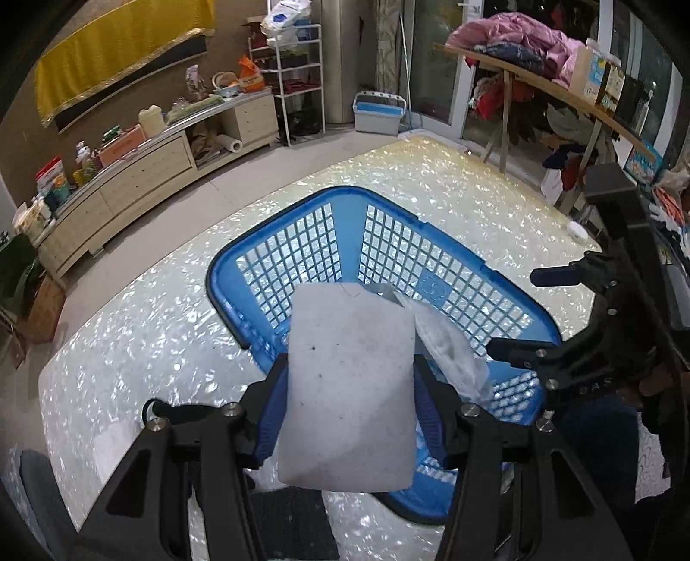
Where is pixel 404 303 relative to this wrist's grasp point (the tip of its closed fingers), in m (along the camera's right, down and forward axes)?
(0.053, -0.022, 0.114)

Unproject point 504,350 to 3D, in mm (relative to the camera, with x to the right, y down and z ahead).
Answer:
(102, 40, 148)

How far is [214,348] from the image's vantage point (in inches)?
11.63

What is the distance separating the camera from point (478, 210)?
44.7 centimetres

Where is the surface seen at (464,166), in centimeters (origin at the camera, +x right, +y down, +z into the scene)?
(28.1, -29.9, 54.9)

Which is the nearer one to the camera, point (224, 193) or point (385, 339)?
point (385, 339)

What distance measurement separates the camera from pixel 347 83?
1.439 m

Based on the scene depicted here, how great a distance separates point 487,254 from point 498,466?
0.394 meters

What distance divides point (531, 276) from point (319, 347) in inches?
8.52

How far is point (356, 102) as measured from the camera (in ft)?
5.080

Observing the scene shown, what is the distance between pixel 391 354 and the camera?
0.350 feet

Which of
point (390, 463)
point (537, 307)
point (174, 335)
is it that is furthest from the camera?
point (174, 335)

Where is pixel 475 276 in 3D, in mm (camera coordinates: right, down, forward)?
(108, -11, 209)

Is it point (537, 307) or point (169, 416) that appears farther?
point (169, 416)

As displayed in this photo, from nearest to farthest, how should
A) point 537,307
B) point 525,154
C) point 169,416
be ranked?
point 537,307 < point 169,416 < point 525,154

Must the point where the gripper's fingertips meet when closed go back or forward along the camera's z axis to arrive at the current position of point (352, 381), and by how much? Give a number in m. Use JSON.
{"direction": "back", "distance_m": 0.030}

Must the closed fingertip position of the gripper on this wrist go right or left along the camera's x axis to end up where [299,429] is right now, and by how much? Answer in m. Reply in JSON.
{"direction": "left", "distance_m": 0.019}

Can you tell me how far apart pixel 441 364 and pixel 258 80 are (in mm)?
1673

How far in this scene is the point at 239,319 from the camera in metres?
0.172

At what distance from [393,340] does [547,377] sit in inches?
3.65

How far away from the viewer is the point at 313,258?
0.286 metres

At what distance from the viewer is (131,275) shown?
0.924 metres

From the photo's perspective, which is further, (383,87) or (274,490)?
(383,87)

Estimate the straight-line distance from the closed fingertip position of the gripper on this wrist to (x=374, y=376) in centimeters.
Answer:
3.1

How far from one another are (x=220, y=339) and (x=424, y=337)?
0.244 metres

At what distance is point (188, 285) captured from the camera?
0.352 metres

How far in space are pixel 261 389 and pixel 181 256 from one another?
1.332 ft
